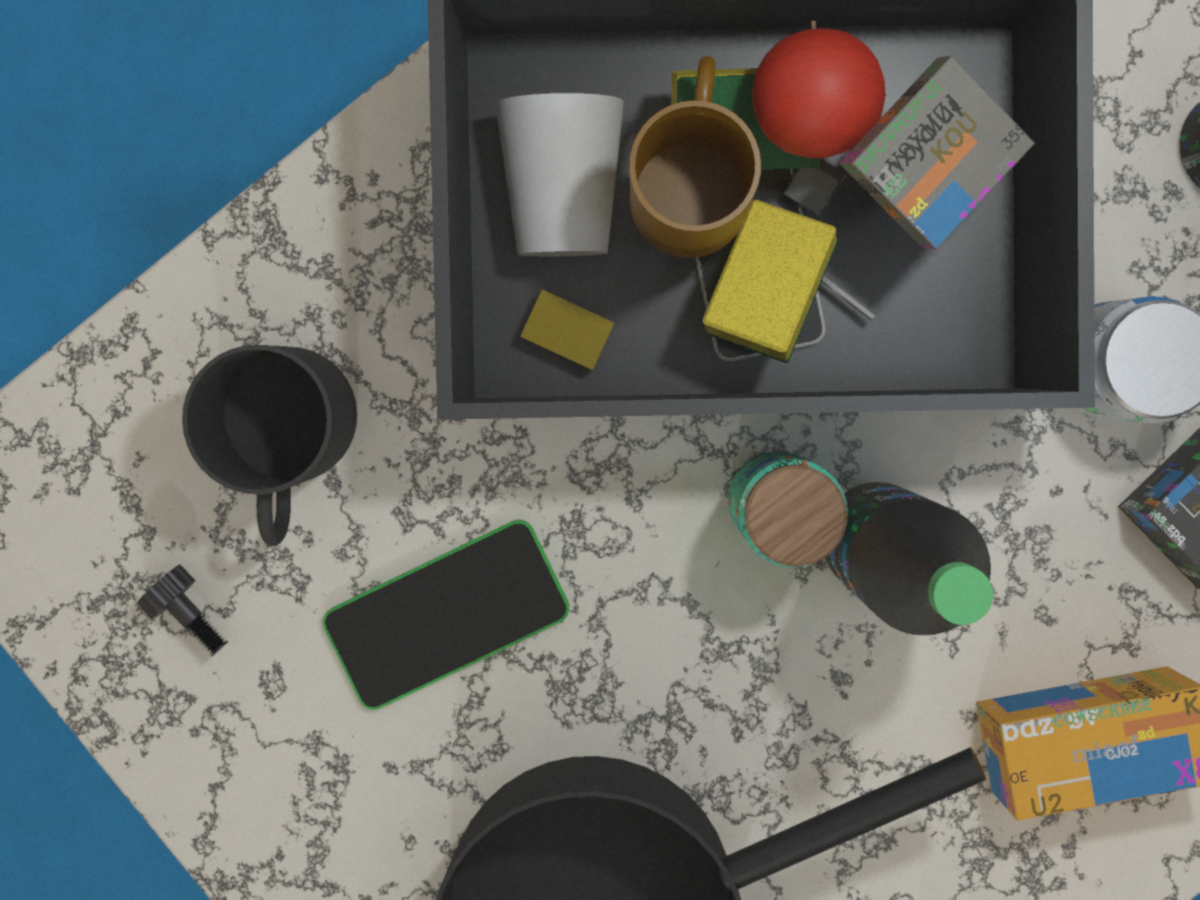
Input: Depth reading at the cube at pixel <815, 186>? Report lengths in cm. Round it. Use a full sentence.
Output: The cube at pixel <815, 186> appears at a camera distance of 116 centimeters.
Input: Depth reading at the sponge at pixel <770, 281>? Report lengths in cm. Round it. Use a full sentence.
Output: The sponge at pixel <770, 281> appears at a camera distance of 110 centimeters.
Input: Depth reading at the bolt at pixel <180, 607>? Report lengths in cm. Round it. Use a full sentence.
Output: The bolt at pixel <180, 607> appears at a camera distance of 119 centimeters.
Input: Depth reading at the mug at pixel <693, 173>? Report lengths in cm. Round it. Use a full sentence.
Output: The mug at pixel <693, 173> appears at a camera distance of 111 centimeters.
